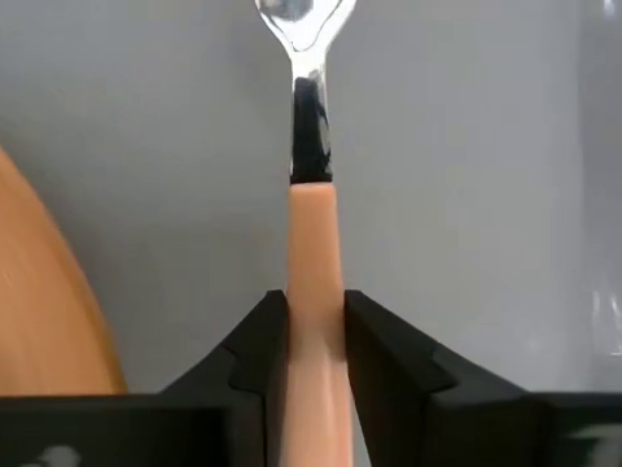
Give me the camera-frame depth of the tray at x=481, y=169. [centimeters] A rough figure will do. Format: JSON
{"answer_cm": 15}

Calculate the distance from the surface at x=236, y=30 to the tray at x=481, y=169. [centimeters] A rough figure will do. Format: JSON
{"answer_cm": 9}

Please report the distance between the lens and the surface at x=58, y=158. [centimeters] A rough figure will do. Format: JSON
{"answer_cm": 10}

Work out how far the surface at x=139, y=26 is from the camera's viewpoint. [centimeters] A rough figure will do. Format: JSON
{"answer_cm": 10}

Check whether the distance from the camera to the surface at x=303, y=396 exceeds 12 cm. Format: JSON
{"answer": false}

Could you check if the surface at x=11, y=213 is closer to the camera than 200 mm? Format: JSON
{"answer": true}

